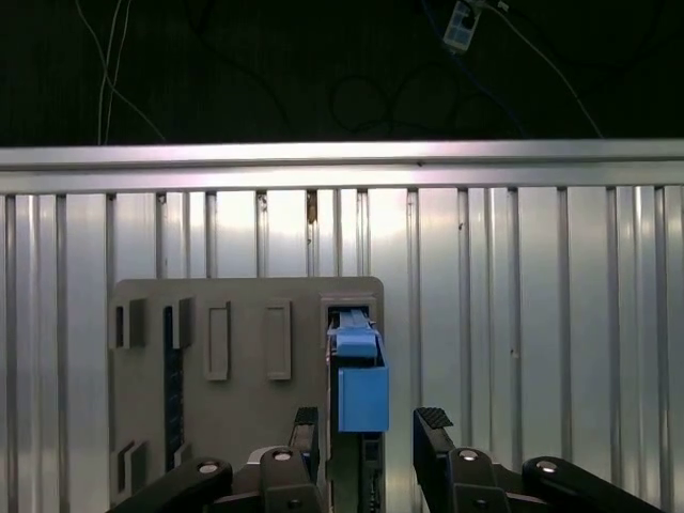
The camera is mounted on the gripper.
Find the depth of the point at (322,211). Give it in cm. About 33.4 cm from the camera.
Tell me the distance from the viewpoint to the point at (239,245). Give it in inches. That's 13.1 in.
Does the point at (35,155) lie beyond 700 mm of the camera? no
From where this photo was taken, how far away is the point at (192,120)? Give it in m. Depth: 1.174 m.
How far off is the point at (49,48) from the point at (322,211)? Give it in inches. Looks like 51.4 in.
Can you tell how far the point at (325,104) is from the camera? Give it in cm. Roughly 116.9 cm.
